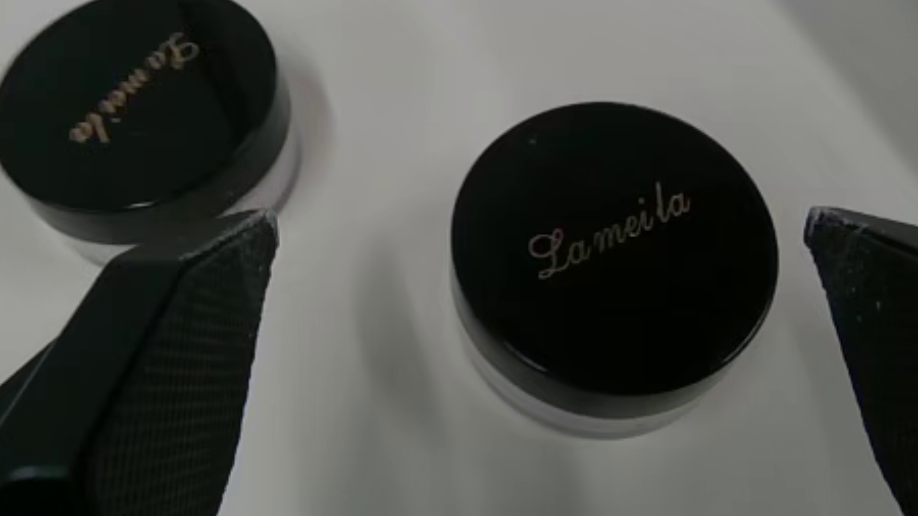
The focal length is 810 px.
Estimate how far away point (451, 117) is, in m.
0.182
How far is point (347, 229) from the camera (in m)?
0.165
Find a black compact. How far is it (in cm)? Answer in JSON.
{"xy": [619, 255], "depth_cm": 12.6}
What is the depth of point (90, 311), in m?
0.068
